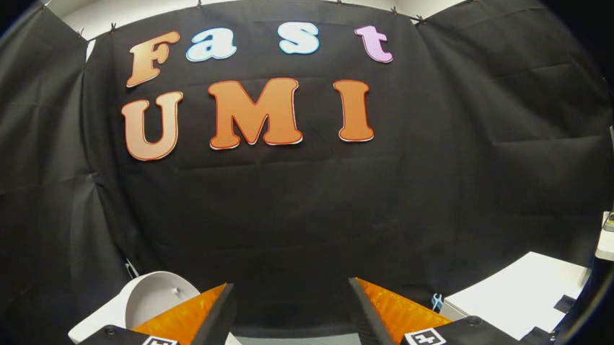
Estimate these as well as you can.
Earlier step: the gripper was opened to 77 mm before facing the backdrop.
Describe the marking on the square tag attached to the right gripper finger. It is a black-and-white, blocky square pattern, like a printed marker.
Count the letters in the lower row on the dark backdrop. There are three letters in the lower row.
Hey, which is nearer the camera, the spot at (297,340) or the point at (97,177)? point at (97,177)
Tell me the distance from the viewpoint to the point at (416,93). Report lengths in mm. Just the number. 1110
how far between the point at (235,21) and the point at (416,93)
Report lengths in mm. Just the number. 1077
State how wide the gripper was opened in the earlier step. 77 mm
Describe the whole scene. Two gripper fingers with orange parts reach in from the bottom of a wide-angle view, facing a creased black cloth backdrop. Colourful cut-out letters on the cloth spell "Fast UMI". A white rounded object sits at the lower left and a white boxy object at the lower right.
